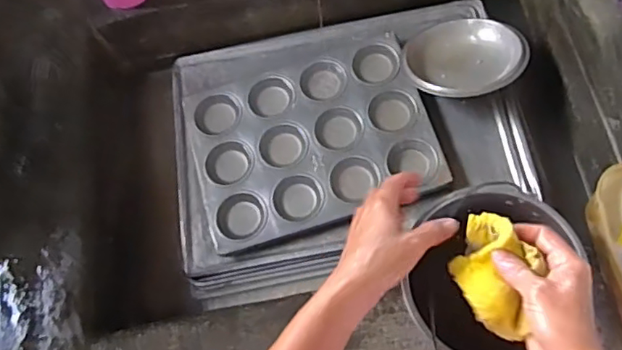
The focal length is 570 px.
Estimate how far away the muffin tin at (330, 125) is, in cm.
77.6
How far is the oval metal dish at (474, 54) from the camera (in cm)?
77.3
